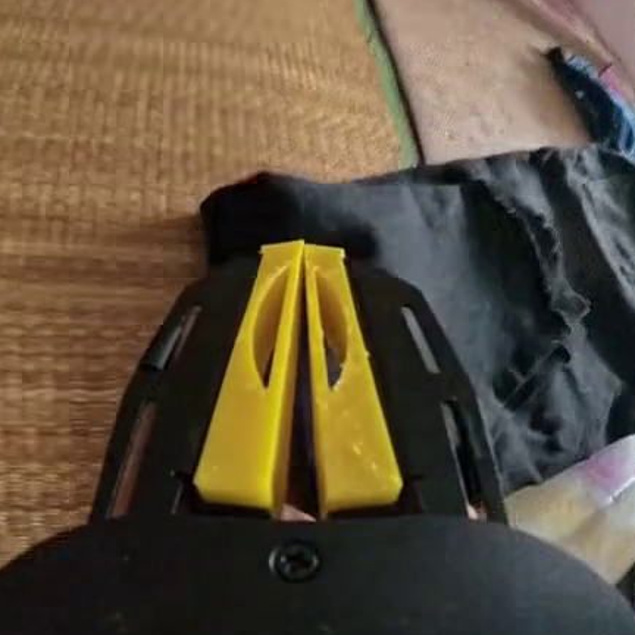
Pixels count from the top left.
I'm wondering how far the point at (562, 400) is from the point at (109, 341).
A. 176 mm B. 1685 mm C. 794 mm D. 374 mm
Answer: D. 374 mm
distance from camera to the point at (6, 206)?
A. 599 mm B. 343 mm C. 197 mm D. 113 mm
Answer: C. 197 mm
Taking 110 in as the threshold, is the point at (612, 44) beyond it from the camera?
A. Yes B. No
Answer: B. No
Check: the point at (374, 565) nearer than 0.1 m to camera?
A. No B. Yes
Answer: B. Yes
